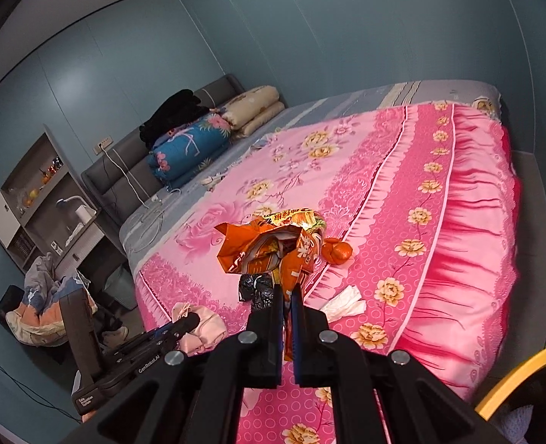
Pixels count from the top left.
Question: Compute the depth of the point at (366, 385) in camera coordinates. (Unit: inches)
Answer: 2.2

Question: Along the camera's optical axis, how much farther is the point at (224, 36) than the orange snack wrapper located at (273, 246), in inches?
Answer: 66.9

Question: Measure how far the point at (224, 36) and the point at (262, 384) are from each other. (Unit: inches)
Answer: 107.6

Question: How far is the point at (430, 119) located from the orange snack wrapper located at (273, 246), in inches?
Answer: 30.7

Question: Kindly provide the distance between the point at (378, 333) and the point at (364, 362). (Unit: inches)
Answer: 10.6

Question: What's the spatial distance between the point at (182, 145) and the point at (366, 385), in inches?
Answer: 66.0

Question: distance camera the point at (364, 362)
(Unit: inches)
Answer: 2.6

Question: Compare the point at (262, 384) with the point at (430, 119): which one is closer to the camera?
Answer: point at (262, 384)

